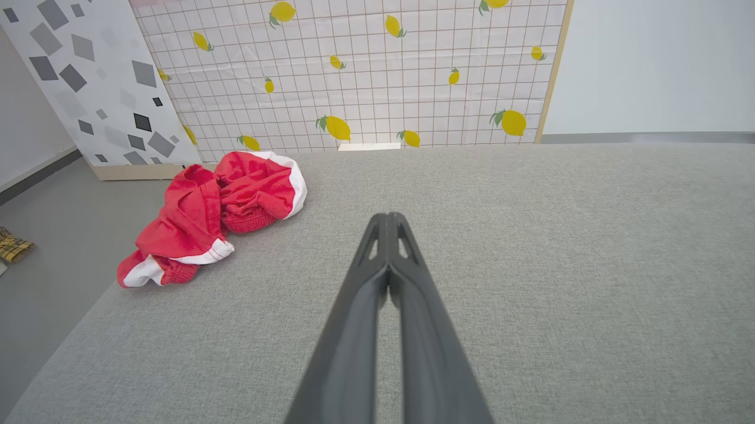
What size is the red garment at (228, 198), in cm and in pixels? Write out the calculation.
Actual size: about 21.4 cm
Edge pixels: (118, 267), (291, 159)
Size in the image = sqrt((291 - 118)^2 + (267 - 159)^2) = 204 px
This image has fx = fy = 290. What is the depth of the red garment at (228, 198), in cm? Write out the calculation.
Depth = focal length * actual size / size in the image = 290 * 21.4 / 204 = 30.4 cm
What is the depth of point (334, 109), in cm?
94.6
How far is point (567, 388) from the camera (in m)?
0.189
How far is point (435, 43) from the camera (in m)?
0.807
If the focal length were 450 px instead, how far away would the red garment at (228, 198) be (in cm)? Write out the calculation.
Depth = focal length * actual size / size in the image = 450 * 21.4 / 204 = 47.2 cm
